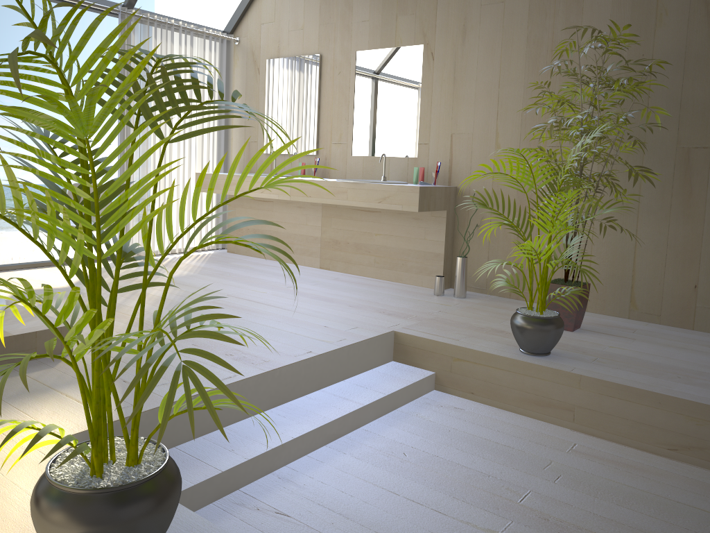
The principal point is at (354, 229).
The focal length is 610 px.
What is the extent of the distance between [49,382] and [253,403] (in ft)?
2.61

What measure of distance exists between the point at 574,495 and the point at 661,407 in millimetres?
630

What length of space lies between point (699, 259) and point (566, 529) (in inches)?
89.5

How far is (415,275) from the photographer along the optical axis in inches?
185

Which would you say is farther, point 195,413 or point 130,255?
point 195,413

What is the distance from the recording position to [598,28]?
3.93 metres

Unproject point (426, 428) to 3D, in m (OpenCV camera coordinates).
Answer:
(0.32, 0.89, 2.74)

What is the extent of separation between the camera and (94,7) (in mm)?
4814

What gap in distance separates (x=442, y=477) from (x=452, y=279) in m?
2.46

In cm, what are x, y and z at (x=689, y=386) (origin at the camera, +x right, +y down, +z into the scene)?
(145, 68, 266)

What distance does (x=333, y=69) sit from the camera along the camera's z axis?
17.3 ft

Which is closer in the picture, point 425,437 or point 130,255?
point 130,255

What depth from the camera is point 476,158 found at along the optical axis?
4496mm

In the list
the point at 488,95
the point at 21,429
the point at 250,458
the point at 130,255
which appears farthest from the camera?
the point at 488,95

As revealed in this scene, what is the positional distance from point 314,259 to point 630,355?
2864 millimetres

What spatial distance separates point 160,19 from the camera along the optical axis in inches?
208

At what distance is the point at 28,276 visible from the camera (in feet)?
14.5

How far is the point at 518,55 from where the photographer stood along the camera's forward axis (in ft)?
14.0

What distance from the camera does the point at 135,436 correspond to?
1280 millimetres

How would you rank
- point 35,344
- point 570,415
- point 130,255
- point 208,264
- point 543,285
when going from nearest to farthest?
1. point 130,255
2. point 35,344
3. point 570,415
4. point 543,285
5. point 208,264

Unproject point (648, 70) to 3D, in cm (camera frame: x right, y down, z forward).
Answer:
(180, -98, 376)

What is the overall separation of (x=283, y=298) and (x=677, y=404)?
237cm

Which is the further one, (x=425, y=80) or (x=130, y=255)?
(x=425, y=80)
